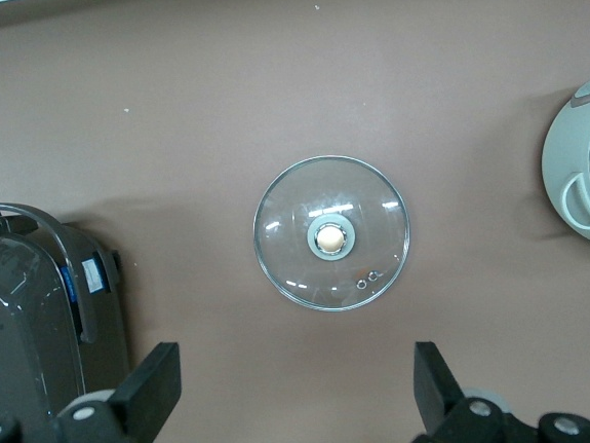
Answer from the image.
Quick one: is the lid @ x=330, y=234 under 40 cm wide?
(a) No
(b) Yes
b
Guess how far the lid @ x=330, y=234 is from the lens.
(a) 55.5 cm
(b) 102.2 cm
a
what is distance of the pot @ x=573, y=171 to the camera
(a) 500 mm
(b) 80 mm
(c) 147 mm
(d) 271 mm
a
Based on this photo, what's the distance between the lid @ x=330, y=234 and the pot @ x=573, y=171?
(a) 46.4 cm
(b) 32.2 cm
b
